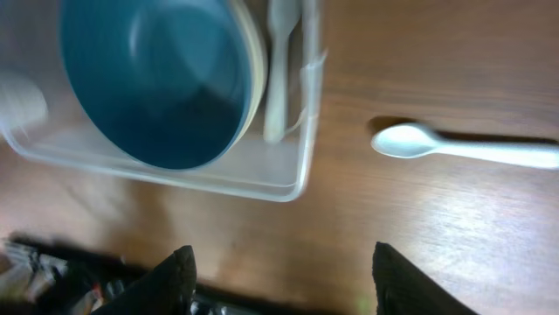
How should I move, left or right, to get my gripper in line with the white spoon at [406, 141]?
Right.
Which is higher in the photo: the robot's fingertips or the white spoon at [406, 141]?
The white spoon at [406, 141].
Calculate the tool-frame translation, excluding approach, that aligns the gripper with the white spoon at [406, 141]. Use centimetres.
Right 12.6 cm, then down 3.0 cm.
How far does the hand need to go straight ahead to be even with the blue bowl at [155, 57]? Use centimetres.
Approximately 23.3 cm.
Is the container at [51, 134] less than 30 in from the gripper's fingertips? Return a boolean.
True
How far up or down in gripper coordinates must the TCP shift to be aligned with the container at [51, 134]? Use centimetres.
Down 5.0 cm.
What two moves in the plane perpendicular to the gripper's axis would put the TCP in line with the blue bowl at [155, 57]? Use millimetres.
Left 126 mm, then up 43 mm.
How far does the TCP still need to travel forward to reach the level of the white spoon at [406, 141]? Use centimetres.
Approximately 18.7 cm.
